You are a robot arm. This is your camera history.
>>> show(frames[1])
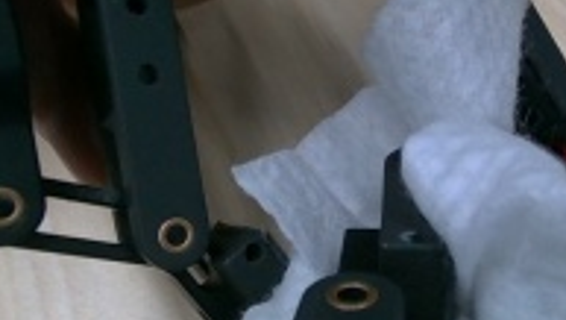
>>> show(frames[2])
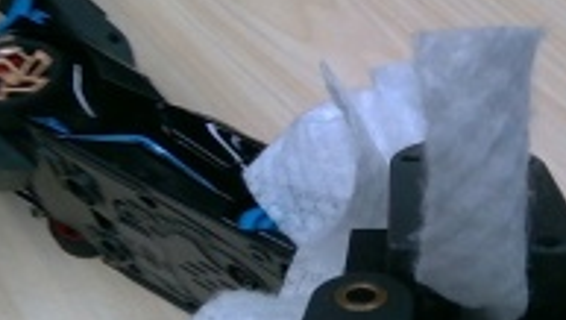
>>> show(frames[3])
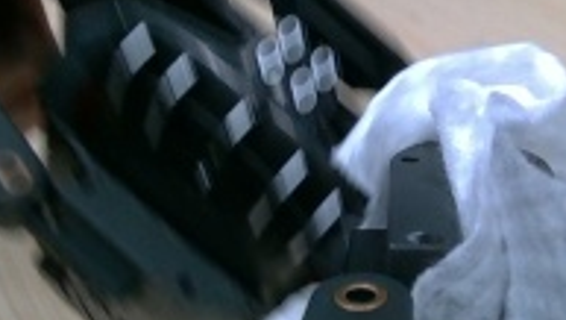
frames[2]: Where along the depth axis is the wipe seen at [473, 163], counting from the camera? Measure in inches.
Approximately 2.8 in.
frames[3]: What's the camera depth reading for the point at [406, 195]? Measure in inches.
Approximately 3.5 in.
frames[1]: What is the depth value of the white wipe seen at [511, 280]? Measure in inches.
Approximately 2.7 in.
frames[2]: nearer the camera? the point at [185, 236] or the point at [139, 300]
The point at [185, 236].
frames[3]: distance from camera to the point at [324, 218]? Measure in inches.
Approximately 4.6 in.
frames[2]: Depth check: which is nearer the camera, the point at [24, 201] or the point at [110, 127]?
The point at [110, 127].
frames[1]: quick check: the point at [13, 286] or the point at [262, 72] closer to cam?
The point at [13, 286].
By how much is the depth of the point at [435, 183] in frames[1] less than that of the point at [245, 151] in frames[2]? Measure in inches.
2.9 in.
